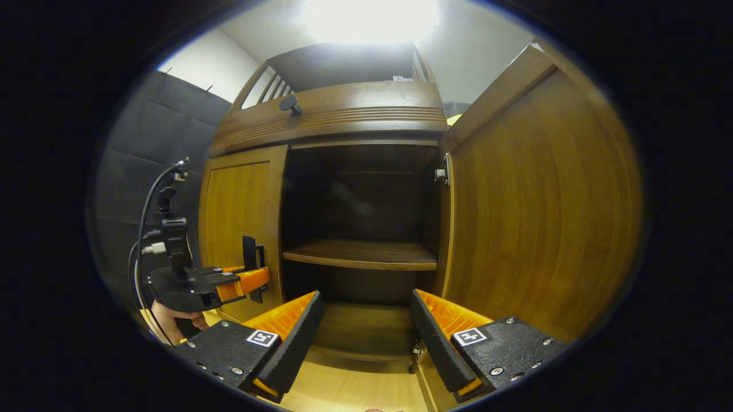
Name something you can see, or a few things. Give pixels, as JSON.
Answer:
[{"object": "black cable", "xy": [144, 209]}]

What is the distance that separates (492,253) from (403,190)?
1.503ft

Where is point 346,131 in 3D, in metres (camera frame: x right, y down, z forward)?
(-0.038, -0.157, 0.296)

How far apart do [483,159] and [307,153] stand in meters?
0.318

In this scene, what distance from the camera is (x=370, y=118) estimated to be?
0.292m

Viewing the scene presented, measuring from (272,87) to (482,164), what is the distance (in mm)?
894

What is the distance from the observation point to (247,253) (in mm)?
266

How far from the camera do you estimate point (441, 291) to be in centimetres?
24.6

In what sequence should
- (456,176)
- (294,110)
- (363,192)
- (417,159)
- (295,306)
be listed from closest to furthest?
(295,306)
(456,176)
(294,110)
(417,159)
(363,192)

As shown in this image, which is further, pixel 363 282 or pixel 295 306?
pixel 363 282

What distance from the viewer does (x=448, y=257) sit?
0.243 m

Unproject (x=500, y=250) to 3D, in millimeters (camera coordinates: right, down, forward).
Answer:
(124, 42, 135)

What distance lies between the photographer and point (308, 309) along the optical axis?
0.372 feet

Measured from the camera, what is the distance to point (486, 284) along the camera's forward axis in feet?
0.483

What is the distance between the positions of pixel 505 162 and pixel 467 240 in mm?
120

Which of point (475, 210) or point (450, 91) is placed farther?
point (450, 91)

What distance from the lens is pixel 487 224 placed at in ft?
0.530

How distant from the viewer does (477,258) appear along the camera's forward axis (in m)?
0.174
